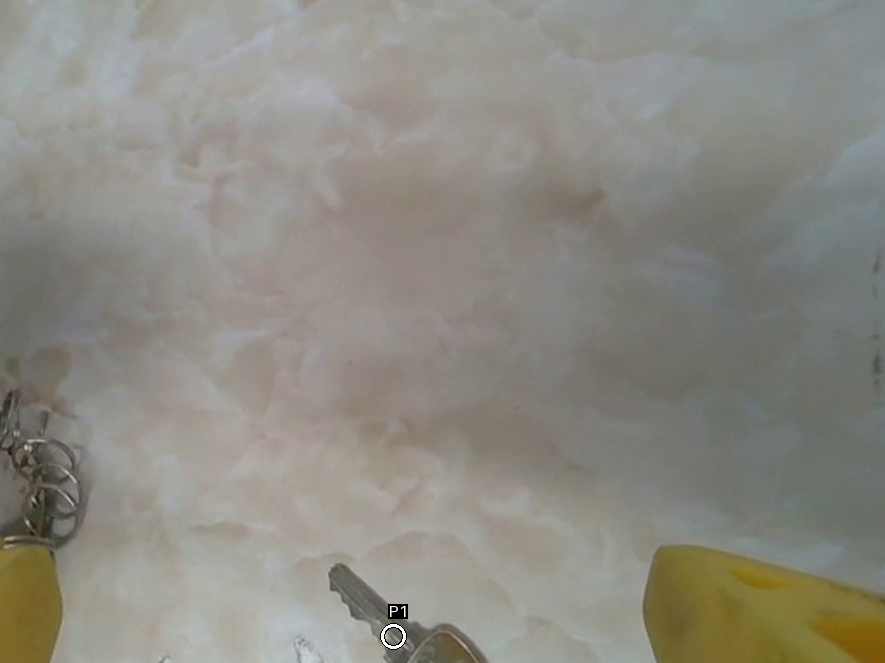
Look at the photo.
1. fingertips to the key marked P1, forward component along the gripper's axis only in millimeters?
62 mm
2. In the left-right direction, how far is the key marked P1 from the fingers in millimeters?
12 mm right
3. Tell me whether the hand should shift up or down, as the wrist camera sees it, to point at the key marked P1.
down
